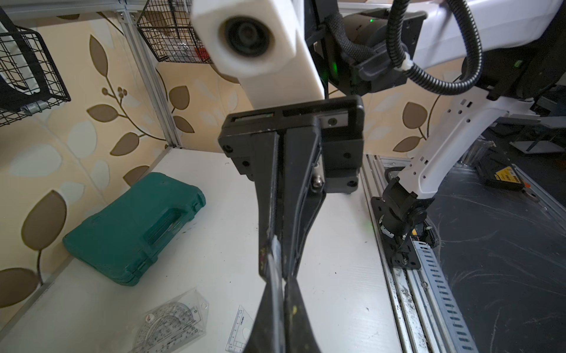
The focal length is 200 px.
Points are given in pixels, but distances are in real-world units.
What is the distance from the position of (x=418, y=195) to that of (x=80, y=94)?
80.1 cm

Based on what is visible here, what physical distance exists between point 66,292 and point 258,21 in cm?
60.3

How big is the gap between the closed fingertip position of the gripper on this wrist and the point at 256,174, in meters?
0.060

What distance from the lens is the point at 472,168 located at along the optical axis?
2.283 feet

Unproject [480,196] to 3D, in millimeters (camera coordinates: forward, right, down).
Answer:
(606, 612, 59)

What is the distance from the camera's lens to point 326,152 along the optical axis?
0.143 m

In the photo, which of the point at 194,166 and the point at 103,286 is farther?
the point at 194,166

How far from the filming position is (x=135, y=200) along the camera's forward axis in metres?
0.500

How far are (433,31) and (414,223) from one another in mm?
354

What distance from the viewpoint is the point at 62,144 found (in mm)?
443

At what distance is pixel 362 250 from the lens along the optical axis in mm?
480

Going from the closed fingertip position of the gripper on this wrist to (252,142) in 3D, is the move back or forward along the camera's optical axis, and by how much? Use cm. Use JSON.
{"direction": "forward", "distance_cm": 3.4}

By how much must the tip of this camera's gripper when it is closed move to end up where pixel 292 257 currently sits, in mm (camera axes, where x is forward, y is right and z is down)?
(7, 5, -11)

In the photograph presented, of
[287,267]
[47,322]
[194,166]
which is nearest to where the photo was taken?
[287,267]

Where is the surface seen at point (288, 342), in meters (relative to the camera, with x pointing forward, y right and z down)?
(0.062, 0.002, 0.049)

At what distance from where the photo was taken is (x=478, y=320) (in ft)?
1.245

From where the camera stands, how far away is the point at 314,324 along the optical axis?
37.1 centimetres

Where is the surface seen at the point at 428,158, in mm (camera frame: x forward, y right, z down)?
(392, 291, -32)

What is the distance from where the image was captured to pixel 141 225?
45.0cm

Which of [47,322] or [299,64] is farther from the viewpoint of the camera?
[47,322]

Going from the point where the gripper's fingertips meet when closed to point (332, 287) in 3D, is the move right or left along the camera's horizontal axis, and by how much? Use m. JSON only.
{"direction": "right", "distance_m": 0.106}

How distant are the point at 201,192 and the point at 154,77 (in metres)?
0.425

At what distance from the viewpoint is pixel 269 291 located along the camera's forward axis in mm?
83

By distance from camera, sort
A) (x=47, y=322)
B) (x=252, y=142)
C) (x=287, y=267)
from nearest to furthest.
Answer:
(x=287, y=267) < (x=252, y=142) < (x=47, y=322)

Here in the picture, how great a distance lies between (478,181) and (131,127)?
113.4 cm

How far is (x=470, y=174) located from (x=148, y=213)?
3.259 ft

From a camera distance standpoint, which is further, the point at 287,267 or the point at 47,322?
the point at 47,322
